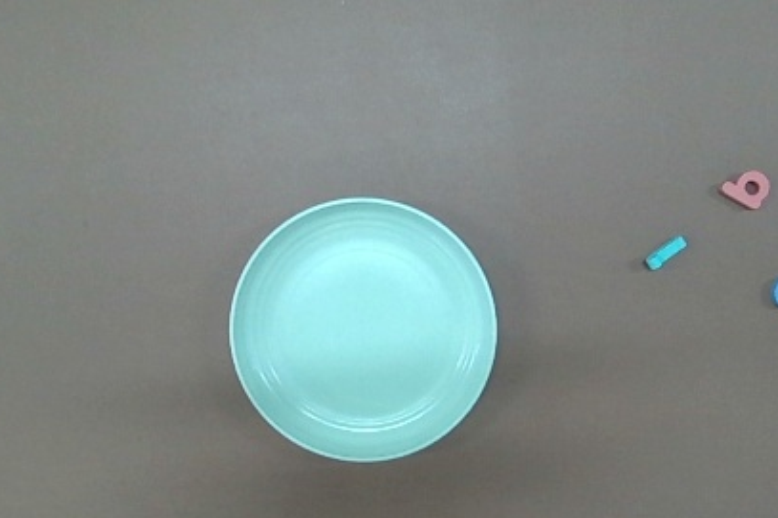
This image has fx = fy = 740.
The width across the green plate at x=362, y=323 works out to 20 cm.
The green plate at x=362, y=323 sits 56 cm from the camera.
